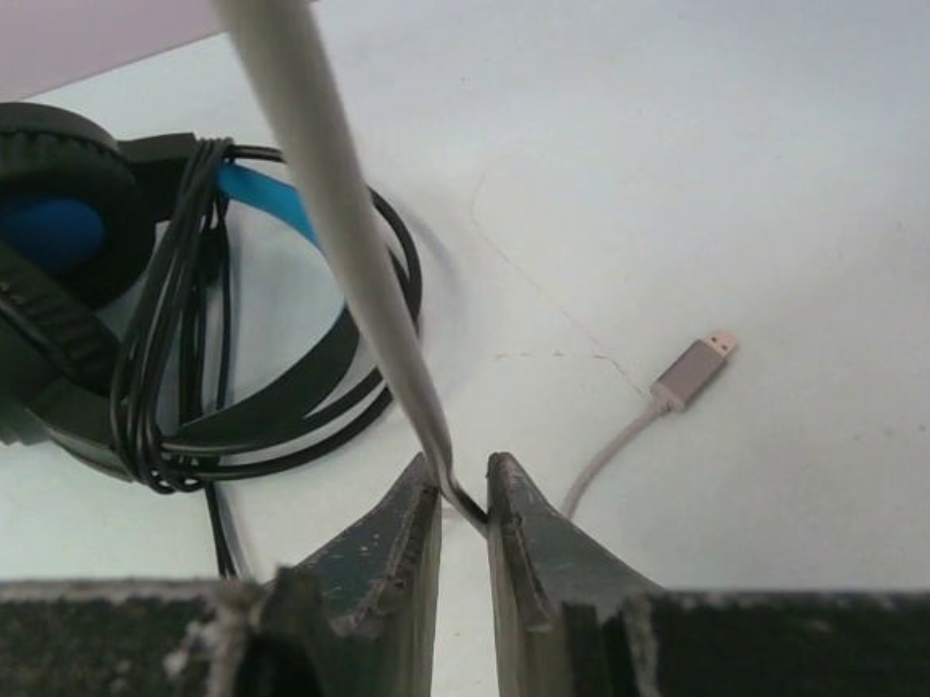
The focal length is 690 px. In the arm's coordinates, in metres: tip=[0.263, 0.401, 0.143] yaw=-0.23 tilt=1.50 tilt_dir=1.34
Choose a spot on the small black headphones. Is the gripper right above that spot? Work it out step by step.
Small black headphones: pixel (36, 201)
Where the gripper would land: (482, 638)
Error right in the picture ≈ -0.182 m
Error up in the picture ≈ 0.159 m
Picture right, in the arm's axes = (cos(yaw), sin(yaw)) = (cos(-0.23), sin(-0.23)) = (0.974, -0.228)
Picture up, in the arm's axes = (-sin(yaw), cos(yaw)) = (0.228, 0.974)
Move = error right · picture right + error up · picture up = -0.182 · (0.974, -0.228) + 0.159 · (0.228, 0.974) = (-0.141, 0.196) m
Goal = tip + move = (0.263, 0.401) + (-0.141, 0.196) = (0.122, 0.597) m
Distance to move = √((-0.141)² + 0.196²) = 0.241 m
Lined up (within 0.02 m)? 0.241 ≥ 0.02, so no
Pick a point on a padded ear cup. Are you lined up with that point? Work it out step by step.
Padded ear cup: pixel (60, 325)
Where the gripper would land: (482, 638)
Error right in the picture ≈ -0.150 m
Error up in the picture ≈ 0.092 m
Picture right, in the arm's axes = (cos(yaw), sin(yaw)) = (cos(-0.23), sin(-0.23)) = (0.974, -0.228)
Picture up, in the arm's axes = (-sin(yaw), cos(yaw)) = (0.228, 0.974)
Move = error right · picture right + error up · picture up = -0.150 · (0.974, -0.228) + 0.092 · (0.228, 0.974) = (-0.125, 0.124) m
Goal = tip + move = (0.263, 0.401) + (-0.125, 0.124) = (0.138, 0.525) m
Distance to move = √((-0.125)² + 0.124²) = 0.176 m
Lined up (within 0.02 m)? 0.176 ≥ 0.02, so no
